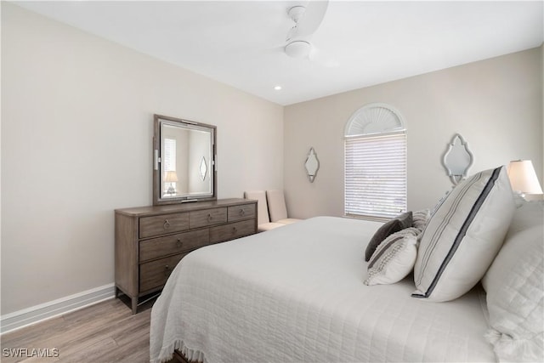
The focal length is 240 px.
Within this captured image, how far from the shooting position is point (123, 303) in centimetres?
232

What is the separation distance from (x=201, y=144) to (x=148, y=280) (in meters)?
1.71

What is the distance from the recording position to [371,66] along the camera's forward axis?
114 inches

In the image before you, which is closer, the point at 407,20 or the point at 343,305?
the point at 343,305

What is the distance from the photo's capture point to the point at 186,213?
2.50m

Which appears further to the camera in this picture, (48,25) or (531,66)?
(531,66)

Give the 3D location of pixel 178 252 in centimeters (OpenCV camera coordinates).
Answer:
(-95, 73, 242)

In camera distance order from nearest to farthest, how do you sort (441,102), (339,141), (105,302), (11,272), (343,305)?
(343,305) < (11,272) < (105,302) < (441,102) < (339,141)

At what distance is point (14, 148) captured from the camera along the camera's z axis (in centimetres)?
188

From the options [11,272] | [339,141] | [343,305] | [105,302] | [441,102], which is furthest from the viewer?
[339,141]

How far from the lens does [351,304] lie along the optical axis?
92 cm

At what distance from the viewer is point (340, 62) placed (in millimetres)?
2789

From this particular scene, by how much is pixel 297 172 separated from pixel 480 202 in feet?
11.5

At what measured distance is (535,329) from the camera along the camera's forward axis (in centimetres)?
63

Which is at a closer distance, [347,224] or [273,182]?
[347,224]

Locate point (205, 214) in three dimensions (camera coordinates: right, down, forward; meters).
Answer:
(-0.75, 0.37, 2.68)

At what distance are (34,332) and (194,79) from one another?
2.91 meters

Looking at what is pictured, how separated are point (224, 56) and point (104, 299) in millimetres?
2822

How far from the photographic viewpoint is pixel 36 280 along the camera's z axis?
2004 mm

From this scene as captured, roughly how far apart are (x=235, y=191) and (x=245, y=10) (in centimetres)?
237

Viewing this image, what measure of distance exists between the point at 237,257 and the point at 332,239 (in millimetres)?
829

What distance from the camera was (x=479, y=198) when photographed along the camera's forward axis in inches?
34.3

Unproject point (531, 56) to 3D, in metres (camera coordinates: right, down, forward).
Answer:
(2.72, -1.31, 2.50)
